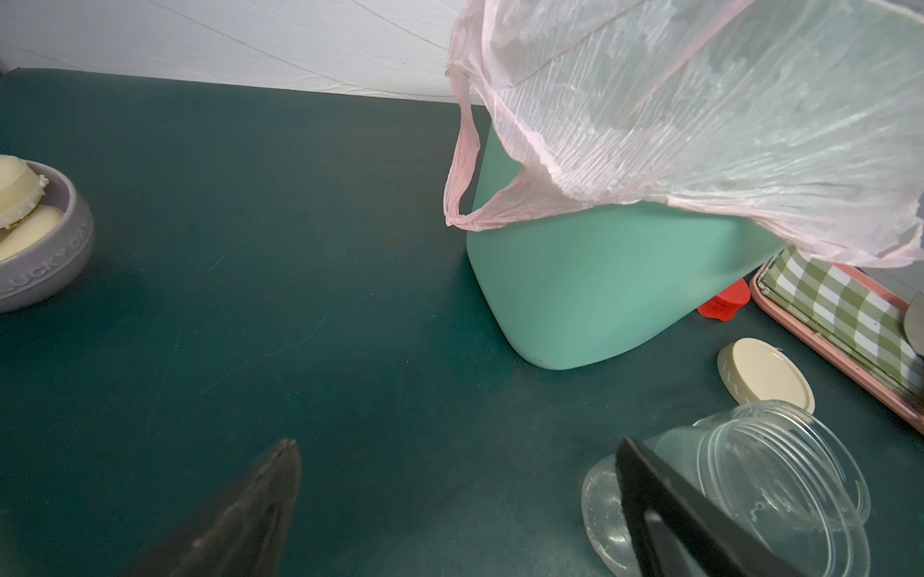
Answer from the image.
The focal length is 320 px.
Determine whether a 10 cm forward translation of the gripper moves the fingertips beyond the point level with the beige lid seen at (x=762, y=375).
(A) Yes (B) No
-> (B)
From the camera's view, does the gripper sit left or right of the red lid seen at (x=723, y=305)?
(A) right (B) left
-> (B)
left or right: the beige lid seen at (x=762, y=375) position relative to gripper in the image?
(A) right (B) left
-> (A)
